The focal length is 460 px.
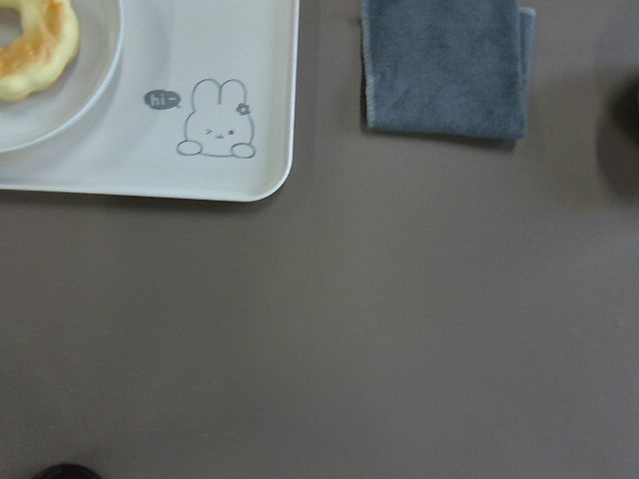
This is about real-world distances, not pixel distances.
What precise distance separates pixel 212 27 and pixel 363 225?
0.650ft

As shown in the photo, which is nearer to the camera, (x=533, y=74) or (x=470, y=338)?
(x=470, y=338)

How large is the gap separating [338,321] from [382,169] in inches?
4.82

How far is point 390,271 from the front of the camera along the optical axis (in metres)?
0.351

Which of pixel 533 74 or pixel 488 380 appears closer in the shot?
pixel 488 380

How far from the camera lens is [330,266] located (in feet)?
1.150

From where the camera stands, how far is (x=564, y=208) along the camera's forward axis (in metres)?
0.359

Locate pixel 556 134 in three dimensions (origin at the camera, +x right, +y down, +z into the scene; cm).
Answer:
(18.6, -8.2, 36.5)

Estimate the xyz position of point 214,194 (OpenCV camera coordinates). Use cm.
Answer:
(-8.1, -3.3, 35.0)

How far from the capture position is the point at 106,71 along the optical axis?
1.157 ft

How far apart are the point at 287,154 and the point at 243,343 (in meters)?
0.146

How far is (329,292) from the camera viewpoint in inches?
13.72

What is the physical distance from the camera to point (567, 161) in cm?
36.3

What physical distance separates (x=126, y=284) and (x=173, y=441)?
12.0cm

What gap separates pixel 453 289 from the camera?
0.351 meters

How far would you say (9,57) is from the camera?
32.8cm

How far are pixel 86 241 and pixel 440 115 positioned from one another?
28.5cm

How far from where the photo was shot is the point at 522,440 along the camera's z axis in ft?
1.116

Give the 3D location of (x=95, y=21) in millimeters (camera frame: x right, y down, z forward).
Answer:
(-176, -169, 359)

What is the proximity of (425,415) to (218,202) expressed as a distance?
8.78 inches
